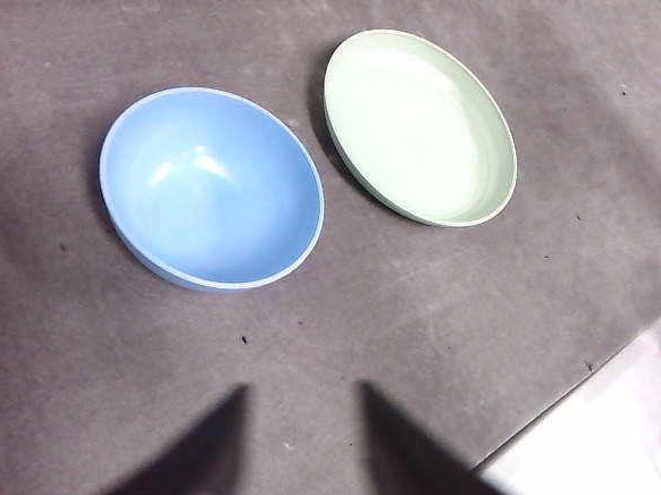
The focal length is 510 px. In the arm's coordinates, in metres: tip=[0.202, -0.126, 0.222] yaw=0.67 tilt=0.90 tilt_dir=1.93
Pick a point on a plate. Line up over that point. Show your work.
Plate: at (419, 125)
Where the gripper would land: (178, 483)
Error right in the image ≈ 0.186 m
Error up in the image ≈ 0.317 m
Image right, in the arm's axes = (cos(yaw), sin(yaw)) = (cos(0.67), sin(0.67)) = (0.784, 0.621)
Image up, in the arm's axes = (-sin(yaw), cos(yaw)) = (-0.621, 0.784)
Move = error right × image right + error up × image up = 0.186 × (0.784, 0.621) + 0.317 × (-0.621, 0.784) = (-0.051, 0.364) m
Goal = tip + move = (0.202, -0.126) + (-0.051, 0.364) = (0.151, 0.238) m
Length of the move = √((-0.051)² + 0.364²) = 0.368 m
Lined up before moving (within 0.02 m)? 0.368 ≥ 0.02, so no
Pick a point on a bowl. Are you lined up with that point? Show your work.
Bowl: at (212, 186)
Where the gripper would land: (178, 483)
Error right in the image ≈ -0.001 m
Error up in the image ≈ 0.188 m
Image right, in the arm's axes = (cos(yaw), sin(yaw)) = (cos(0.67), sin(0.67)) = (0.784, 0.621)
Image up, in the arm's axes = (-sin(yaw), cos(yaw)) = (-0.621, 0.784)
Move = error right × image right + error up × image up = -0.001 × (0.784, 0.621) + 0.188 × (-0.621, 0.784) = (-0.118, 0.147) m
Goal = tip + move = (0.202, -0.126) + (-0.118, 0.147) = (0.084, 0.021) m
Length of the move = √((-0.118)² + 0.147²) = 0.189 m
Lined up (within 0.02 m)? 0.189 ≥ 0.02, so no
